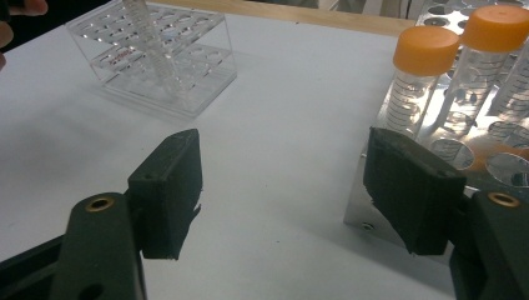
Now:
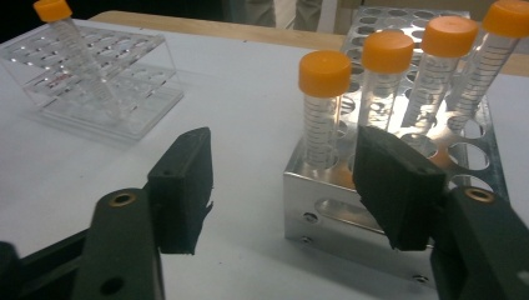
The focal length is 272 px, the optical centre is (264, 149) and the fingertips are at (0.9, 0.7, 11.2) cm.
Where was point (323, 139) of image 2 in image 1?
[409, 123]
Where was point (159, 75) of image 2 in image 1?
[215, 55]
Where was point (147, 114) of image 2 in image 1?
[203, 92]
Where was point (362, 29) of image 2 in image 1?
[431, 10]
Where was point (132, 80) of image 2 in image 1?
[190, 59]
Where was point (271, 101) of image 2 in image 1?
[326, 85]
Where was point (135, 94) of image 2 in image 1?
[193, 72]
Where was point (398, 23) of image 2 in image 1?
[478, 2]
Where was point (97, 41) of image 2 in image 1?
[160, 19]
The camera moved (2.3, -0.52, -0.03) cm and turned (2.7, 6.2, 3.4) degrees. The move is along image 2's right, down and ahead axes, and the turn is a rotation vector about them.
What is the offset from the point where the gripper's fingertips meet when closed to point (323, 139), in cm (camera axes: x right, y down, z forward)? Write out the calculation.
In image 1: (409, 123)
Lens distortion: small
Without the rotation = (409, 123) rotated by (-2.7, -6.2, -3.4) degrees = (371, 130)
Shift in x = 371 − 323 = 48 px
Pixels from centre = 371 − 264 = 107 px
Depth = (focal length × move right − pixels from centre × move ahead) ÷ shift = (272 × 2.3 − 107 × (-0.03)) ÷ 48 = (625.6 − (-3.21)) ÷ 48 = 628.81 ÷ 48 = 13.1 cm
Right of the camera = (x − centre x) × depth ÷ focal length = (323 − 264) × 13.1 ÷ 272 = 2.8 cm
Down from the camera = (y − centre y) × depth ÷ focal length = (139 − 149) × 13.1 ÷ 272 = -0.5 cm
Offset = (right, down, depth) − fingertips = (2.8, -0.5, 13.1) − (0.9, 0.7, 11.2) = (1.9, -1.2, 1.9) cm
If I closed now, would that point be between the fingertips? no
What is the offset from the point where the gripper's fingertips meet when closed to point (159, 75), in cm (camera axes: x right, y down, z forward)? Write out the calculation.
In image 1: (215, 55)
Lens distortion: small
Without the rotation = (215, 55) rotated by (-2.7, -6.2, -3.4) degrees = (180, 71)
Shift in x = 180 − 159 = 21 px
Pixels from centre = 180 − 264 = -84 px
Depth = (focal length × move right − pixels from centre × move ahead) ÷ shift = (272 × 2.3 − (-84) × (-0.03)) ÷ 21 = (625.6 − 2.52) ÷ 21 = 623.08 ÷ 21 = 29.7 cm
Right of the camera = (x − centre x) × depth ÷ focal length = (159 − 264) × 29.7 ÷ 272 = -11.5 cm
Down from the camera = (y − centre y) × depth ÷ focal length = (75 − 149) × 29.7 ÷ 272 = -8.1 cm
Offset = (right, down, depth) − fingertips = (-11.5, -8.1, 29.7) − (0.9, 0.7, 11.2) = (-12.4, -8.8, 18.5) cm
If I closed now, would that point be between the fingertips? no
